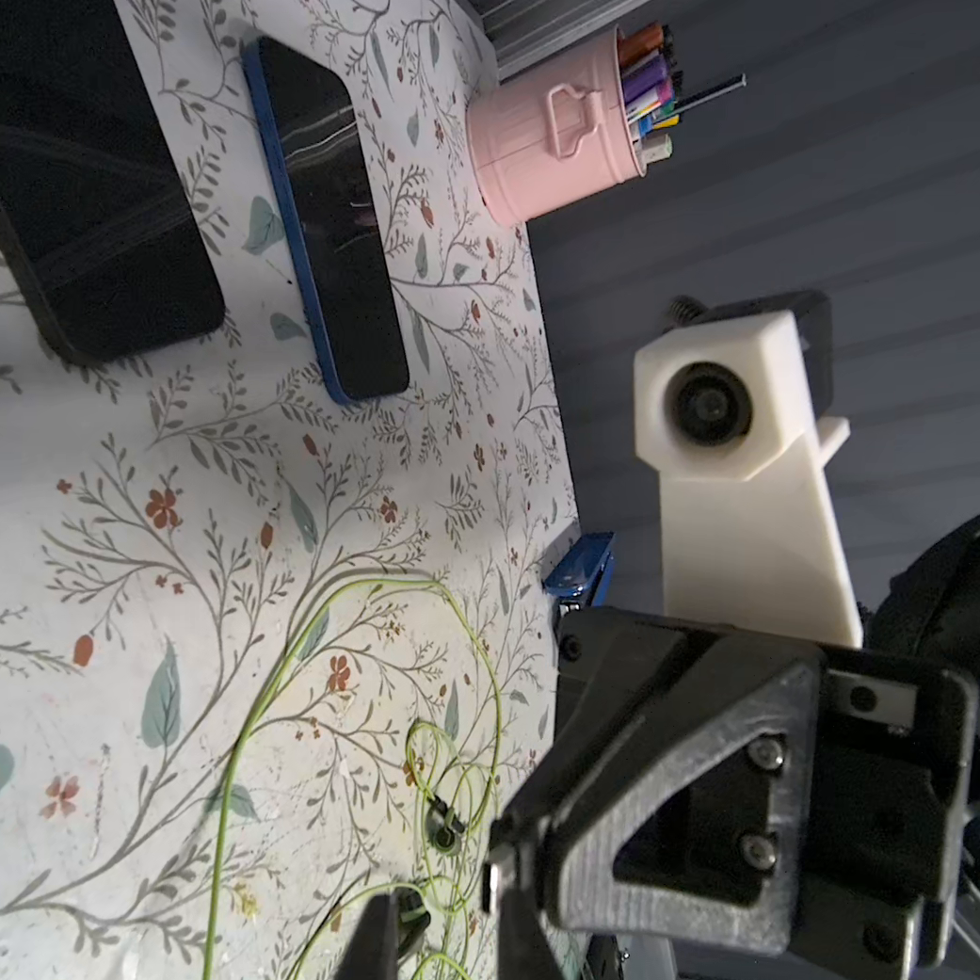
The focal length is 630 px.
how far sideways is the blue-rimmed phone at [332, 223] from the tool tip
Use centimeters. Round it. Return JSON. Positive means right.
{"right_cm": -5}
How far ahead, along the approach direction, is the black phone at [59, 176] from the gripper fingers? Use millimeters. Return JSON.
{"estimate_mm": 154}
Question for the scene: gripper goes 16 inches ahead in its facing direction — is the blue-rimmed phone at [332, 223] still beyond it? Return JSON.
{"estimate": false}
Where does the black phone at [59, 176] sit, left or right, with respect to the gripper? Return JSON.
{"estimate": "left"}
